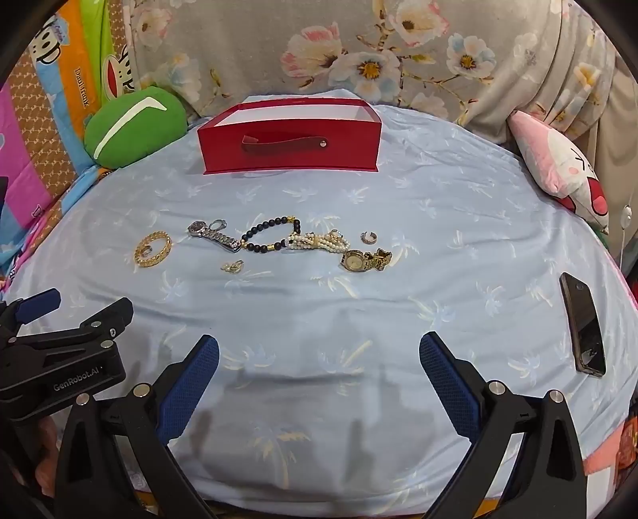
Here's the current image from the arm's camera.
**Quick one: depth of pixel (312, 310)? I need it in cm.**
21.6

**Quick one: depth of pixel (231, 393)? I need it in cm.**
16.2

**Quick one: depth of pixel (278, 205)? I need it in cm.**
33.0

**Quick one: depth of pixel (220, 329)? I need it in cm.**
20.1

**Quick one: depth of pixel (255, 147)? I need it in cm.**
35.3

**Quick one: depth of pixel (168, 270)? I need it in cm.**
24.7

